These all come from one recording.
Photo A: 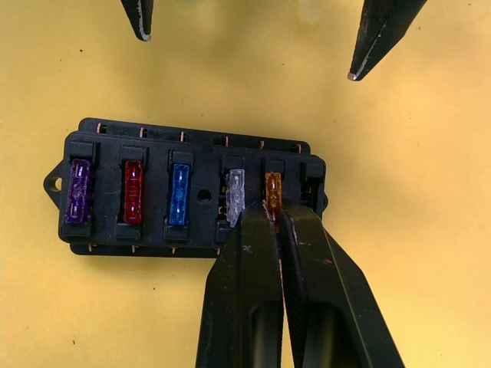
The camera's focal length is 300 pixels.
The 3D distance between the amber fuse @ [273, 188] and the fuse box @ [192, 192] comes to 28 mm.
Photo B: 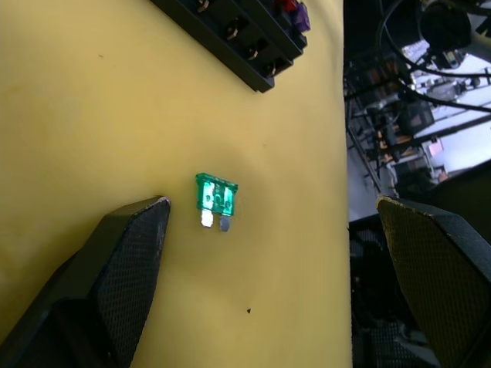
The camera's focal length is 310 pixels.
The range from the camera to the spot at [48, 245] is 66 mm.
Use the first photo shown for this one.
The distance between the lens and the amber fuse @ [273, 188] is 102 mm.
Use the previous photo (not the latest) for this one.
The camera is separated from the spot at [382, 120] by 142 mm.
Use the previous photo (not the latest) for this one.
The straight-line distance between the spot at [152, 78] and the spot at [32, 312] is 104 mm.
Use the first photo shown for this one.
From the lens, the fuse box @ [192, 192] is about 100 mm away.
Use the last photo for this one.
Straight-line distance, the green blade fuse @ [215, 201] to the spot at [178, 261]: 26 mm.
